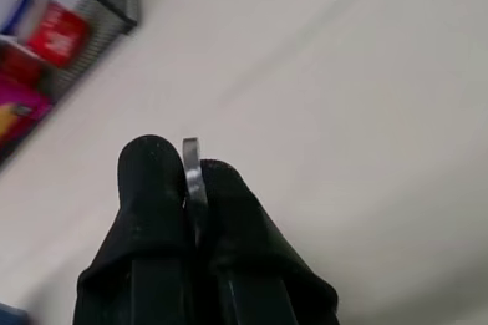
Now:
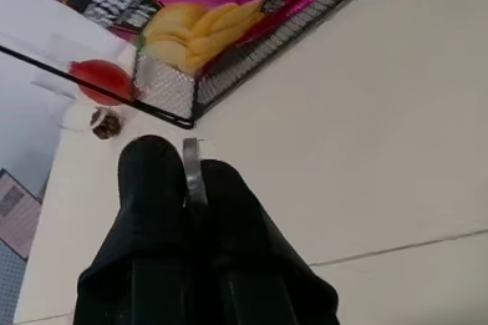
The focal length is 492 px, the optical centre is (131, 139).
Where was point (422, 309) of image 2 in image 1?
[50, 274]
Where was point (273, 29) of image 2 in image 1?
[29, 129]
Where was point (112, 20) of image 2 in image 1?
out of view
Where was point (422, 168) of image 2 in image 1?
[68, 196]
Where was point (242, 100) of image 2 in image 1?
[5, 178]
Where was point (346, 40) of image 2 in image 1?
[57, 130]
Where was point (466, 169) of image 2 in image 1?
[81, 191]
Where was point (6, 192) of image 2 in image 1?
out of view
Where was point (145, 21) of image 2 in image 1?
out of view
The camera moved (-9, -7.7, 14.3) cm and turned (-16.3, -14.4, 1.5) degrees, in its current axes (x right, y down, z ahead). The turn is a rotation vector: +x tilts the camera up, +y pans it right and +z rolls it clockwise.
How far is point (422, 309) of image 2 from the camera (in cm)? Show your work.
In image 1: (50, 274)
Lens distortion: small
Without the rotation = (50, 274) rotated by (16.3, 14.4, -1.5) degrees = (178, 130)
Parallax in x = 178 - 422 = -244 px
Pixels from centre = 178 - 131 = 47 px
Depth = (focal length × move right - pixels from centre × move ahead) / parallax = (492 × (-9) - 47 × 14.3) / (-244) = (-4428 - 672.1) / (-244) = -5100.1 / (-244) = 20.9 cm
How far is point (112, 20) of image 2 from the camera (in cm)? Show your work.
In image 1: out of view, so can't triangulate
Estimated depth ≈ 37.4 cm
